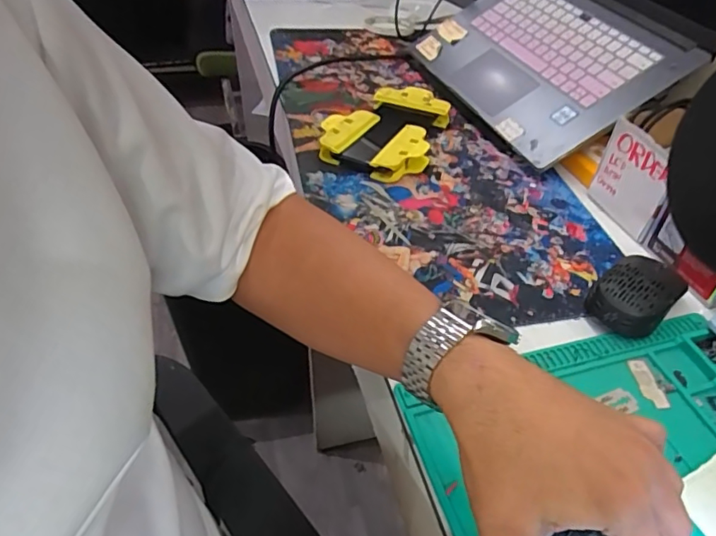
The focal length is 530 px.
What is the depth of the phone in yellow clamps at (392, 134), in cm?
62.0
